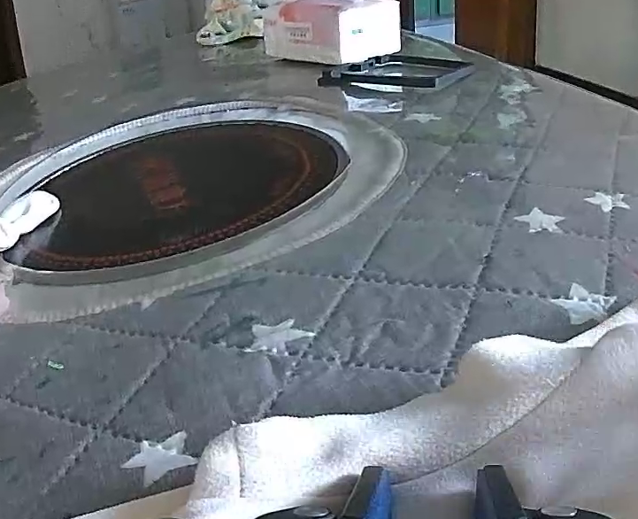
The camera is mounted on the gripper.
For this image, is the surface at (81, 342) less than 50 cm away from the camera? Yes
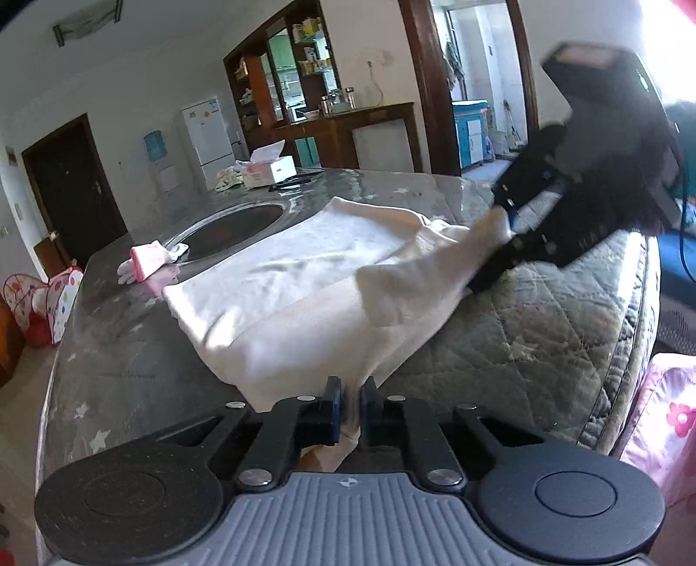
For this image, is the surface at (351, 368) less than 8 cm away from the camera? No
